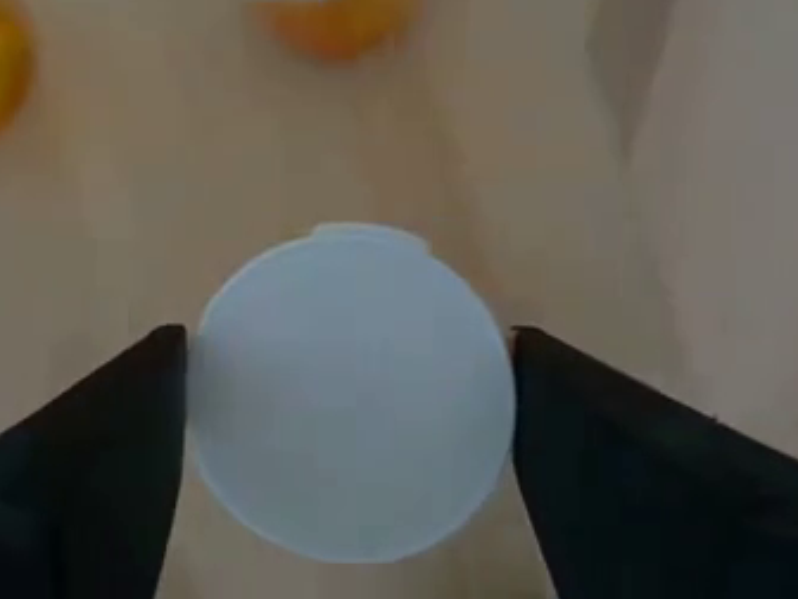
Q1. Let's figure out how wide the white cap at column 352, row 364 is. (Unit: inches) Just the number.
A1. 1.6

